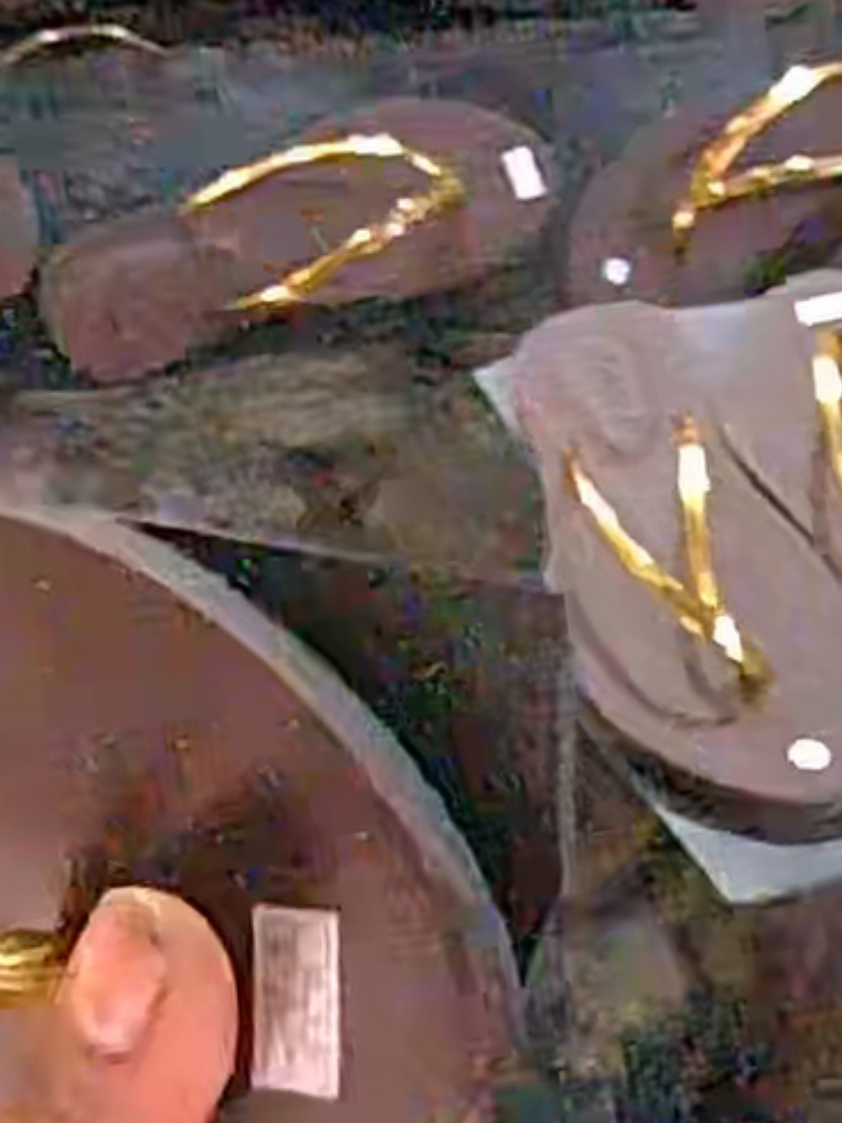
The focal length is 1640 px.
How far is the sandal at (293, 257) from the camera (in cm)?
77.4
